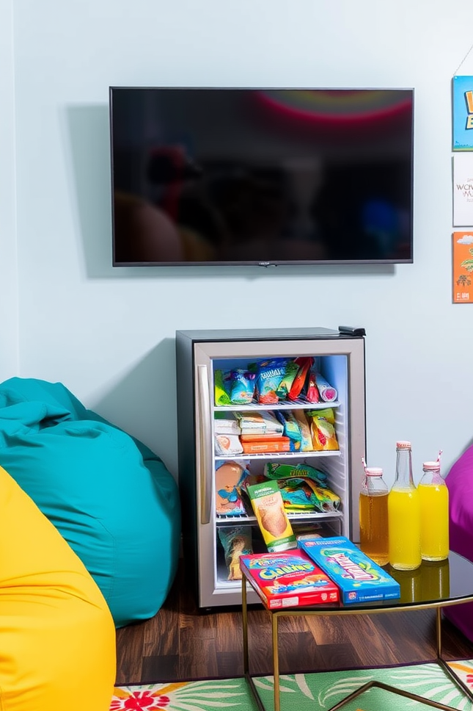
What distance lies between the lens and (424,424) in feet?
11.5

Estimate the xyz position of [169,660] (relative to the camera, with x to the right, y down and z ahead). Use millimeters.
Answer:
(-199, 902, 2531)

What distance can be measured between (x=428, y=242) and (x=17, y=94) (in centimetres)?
174

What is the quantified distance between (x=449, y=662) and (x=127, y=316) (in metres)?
1.75

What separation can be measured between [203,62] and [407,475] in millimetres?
1963

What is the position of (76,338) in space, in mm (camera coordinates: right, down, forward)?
(-631, -69, 3372)

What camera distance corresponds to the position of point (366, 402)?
3242mm

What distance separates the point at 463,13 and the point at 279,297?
1373 millimetres

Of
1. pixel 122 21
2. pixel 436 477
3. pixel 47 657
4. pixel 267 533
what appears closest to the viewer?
pixel 47 657

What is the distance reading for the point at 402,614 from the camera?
9.31 ft

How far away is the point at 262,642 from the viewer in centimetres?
264

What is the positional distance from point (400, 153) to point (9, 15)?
5.23ft

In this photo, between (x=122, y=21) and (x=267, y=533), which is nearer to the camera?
(x=267, y=533)

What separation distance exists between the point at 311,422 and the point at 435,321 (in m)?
0.78

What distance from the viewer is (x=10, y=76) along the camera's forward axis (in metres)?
3.27

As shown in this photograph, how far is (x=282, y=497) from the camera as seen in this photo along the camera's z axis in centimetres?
298

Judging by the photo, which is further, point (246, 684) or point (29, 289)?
point (29, 289)

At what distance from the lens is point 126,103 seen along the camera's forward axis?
317 cm

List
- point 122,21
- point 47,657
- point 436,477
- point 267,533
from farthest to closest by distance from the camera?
point 122,21
point 267,533
point 436,477
point 47,657

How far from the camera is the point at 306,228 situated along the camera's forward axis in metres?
3.30

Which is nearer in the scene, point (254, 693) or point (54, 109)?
point (254, 693)

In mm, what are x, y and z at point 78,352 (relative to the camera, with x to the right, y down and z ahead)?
(-624, -11, 3379)

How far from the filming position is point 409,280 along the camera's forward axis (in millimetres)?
3441
